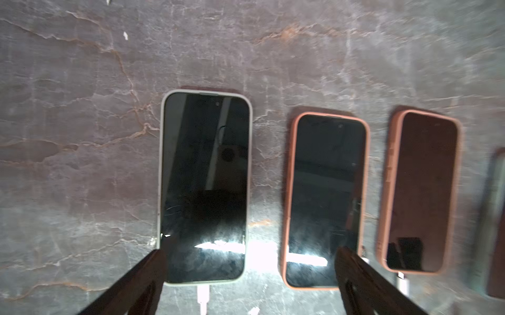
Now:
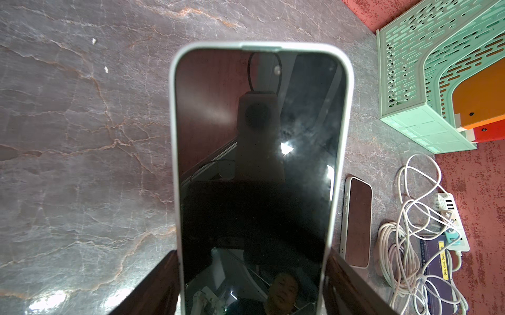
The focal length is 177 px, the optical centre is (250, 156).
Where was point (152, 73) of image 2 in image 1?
[178, 28]
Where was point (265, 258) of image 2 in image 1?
moved
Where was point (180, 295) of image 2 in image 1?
moved
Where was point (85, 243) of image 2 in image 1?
[129, 242]
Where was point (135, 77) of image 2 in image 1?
[159, 39]
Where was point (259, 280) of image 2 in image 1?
moved
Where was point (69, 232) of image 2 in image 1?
[113, 229]
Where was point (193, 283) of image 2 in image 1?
moved
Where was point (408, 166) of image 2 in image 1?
out of view
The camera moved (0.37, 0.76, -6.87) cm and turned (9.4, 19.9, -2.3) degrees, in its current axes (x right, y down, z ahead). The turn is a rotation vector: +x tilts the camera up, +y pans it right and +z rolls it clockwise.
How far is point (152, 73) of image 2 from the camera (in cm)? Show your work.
Match in image 1: (178, 28)
Lens distortion: small, but non-square pixels can throw off triangulation
Depth by eye ≈ 20.9 cm
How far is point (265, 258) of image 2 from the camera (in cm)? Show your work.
Match in image 1: it moved, so can't triangulate
Depth by eye ≈ 8.5 cm
